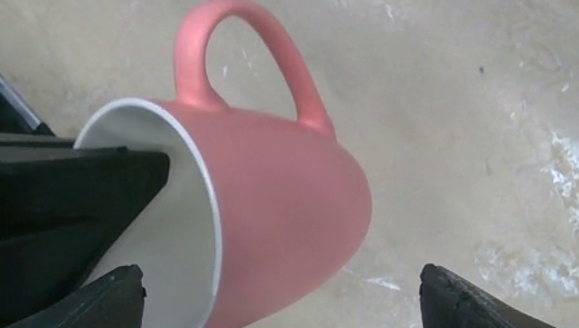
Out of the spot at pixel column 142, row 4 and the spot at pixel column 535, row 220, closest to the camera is the spot at pixel column 535, row 220.
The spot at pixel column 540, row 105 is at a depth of fourteen inches.
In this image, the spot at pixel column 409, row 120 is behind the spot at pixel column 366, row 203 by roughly five inches.
